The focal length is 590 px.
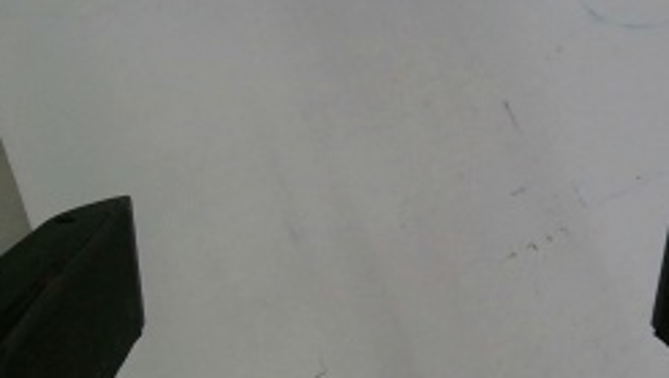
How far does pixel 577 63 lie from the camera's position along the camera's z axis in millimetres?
306

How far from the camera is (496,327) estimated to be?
0.279m

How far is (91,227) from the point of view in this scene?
0.280 ft

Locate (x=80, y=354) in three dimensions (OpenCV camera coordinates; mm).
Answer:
(-33, 22, 78)

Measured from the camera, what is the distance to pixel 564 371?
0.276 m

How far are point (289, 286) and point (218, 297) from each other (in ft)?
0.110

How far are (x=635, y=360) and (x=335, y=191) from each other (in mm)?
164

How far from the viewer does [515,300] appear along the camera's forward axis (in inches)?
11.10

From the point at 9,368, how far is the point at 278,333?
0.220 metres

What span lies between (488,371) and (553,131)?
12.3cm

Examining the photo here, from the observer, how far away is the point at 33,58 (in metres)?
0.298

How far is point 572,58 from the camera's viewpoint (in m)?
0.306

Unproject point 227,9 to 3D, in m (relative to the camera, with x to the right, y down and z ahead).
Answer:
(-0.055, -0.093, 0.305)

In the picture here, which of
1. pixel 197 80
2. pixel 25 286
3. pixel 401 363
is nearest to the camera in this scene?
pixel 25 286

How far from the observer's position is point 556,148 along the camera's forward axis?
297 mm

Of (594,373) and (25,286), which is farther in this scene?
(594,373)

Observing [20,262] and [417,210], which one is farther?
[417,210]

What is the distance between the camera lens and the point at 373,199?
289 millimetres

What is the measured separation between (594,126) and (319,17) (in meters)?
0.151

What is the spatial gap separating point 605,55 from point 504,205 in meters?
0.098

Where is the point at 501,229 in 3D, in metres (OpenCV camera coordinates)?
(0.082, 0.020, 0.288)

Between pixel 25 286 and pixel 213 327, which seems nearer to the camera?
pixel 25 286

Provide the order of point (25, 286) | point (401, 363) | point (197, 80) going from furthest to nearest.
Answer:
point (197, 80) → point (401, 363) → point (25, 286)
